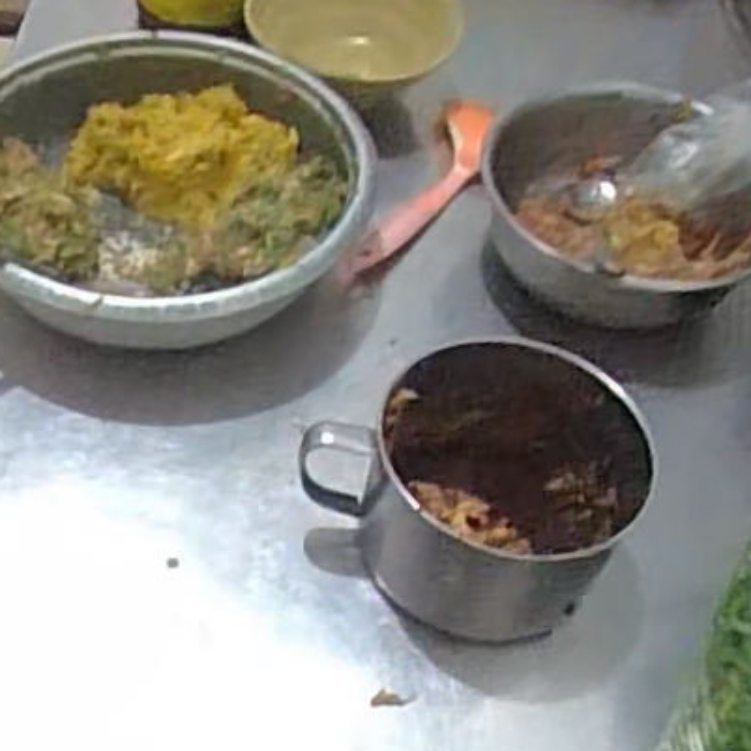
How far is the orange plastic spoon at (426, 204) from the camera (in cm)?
79.8
